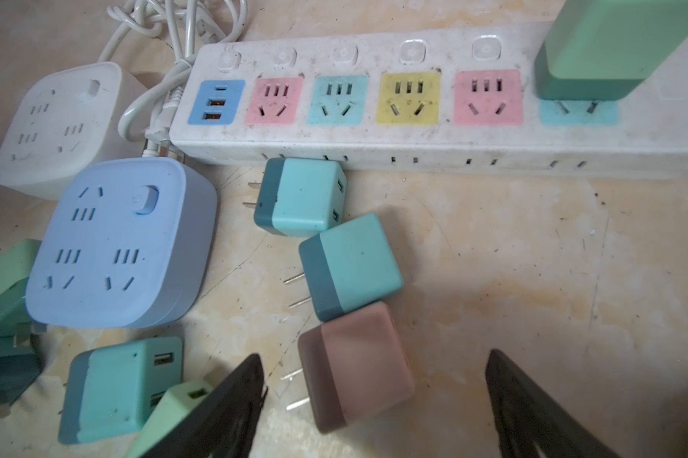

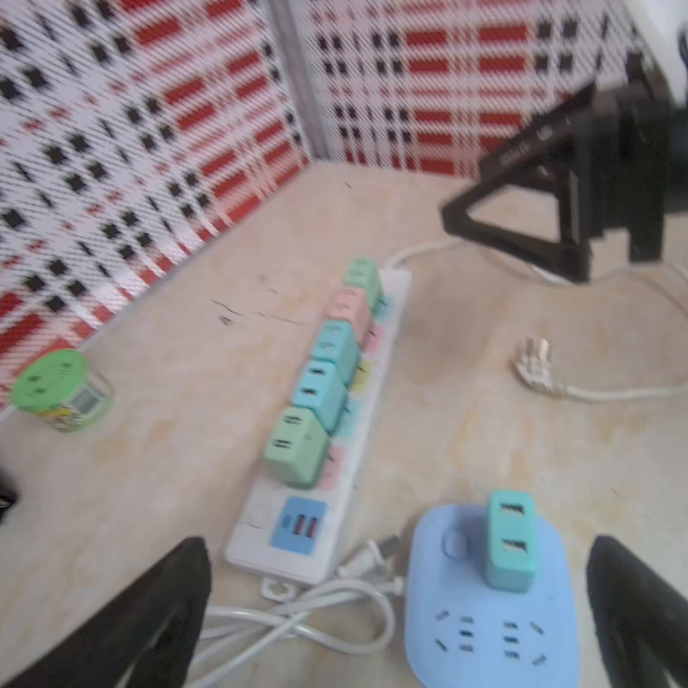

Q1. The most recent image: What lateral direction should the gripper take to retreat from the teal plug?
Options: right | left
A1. left

